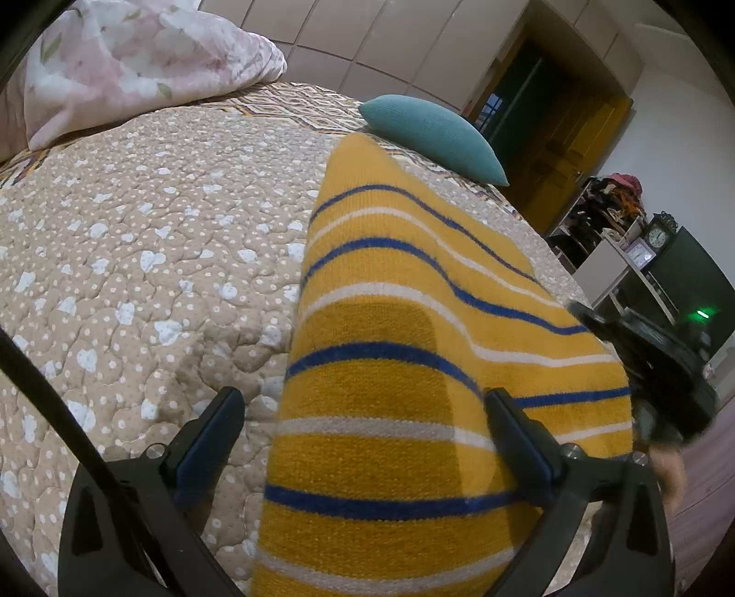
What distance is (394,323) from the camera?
0.08m

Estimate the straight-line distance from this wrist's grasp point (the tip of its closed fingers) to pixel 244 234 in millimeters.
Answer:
121

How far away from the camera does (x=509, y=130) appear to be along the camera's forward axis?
2.37 meters

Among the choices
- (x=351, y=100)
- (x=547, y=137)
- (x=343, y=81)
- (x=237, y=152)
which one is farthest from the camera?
(x=547, y=137)

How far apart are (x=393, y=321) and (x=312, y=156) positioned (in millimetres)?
322

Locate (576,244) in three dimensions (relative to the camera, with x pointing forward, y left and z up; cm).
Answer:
(172.1, -166.8, 50.7)

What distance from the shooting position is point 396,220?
0.11 m

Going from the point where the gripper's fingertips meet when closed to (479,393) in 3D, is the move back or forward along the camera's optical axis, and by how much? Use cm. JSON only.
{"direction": "back", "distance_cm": 3.6}

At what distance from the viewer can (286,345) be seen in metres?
0.13

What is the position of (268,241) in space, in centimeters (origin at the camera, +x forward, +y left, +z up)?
(17.5, 6.2, 4.4)

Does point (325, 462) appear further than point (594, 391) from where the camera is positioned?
No

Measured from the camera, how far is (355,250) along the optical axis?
0.10 metres

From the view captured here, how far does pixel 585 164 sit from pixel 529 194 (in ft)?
2.35

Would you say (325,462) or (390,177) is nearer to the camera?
(325,462)

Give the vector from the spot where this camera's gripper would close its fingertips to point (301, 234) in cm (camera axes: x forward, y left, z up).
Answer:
(6.2, 4.4, 8.7)

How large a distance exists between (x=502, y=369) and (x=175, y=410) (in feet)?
0.44

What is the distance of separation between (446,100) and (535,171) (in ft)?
4.41

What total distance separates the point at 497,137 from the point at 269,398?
337.5cm

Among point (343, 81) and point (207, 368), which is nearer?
point (207, 368)

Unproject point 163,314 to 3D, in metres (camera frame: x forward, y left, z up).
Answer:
(0.111, 0.096, -0.003)

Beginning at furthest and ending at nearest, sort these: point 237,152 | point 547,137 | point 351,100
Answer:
point 547,137 → point 351,100 → point 237,152

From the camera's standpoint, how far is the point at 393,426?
6.5 cm

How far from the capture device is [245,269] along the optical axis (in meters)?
0.15

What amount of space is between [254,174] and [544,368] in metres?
0.27

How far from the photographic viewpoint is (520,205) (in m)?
2.41

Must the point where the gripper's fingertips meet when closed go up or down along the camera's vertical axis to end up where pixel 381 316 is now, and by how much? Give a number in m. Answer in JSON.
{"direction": "up", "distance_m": 0.033}

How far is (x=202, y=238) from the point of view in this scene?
15.3 cm
